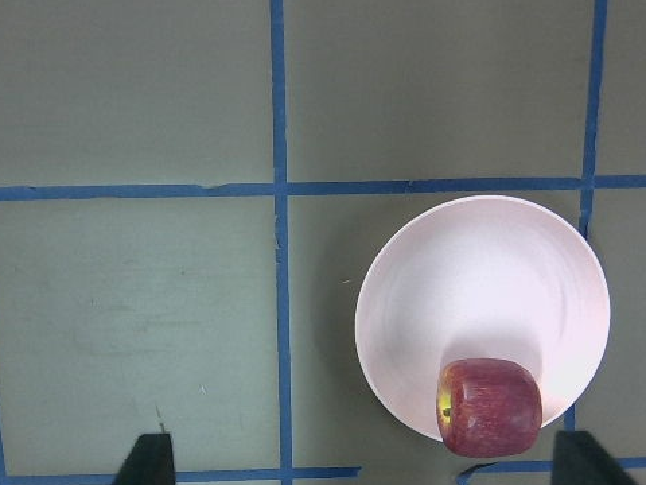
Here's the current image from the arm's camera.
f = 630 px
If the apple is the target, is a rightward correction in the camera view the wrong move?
no
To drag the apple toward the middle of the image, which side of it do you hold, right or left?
left
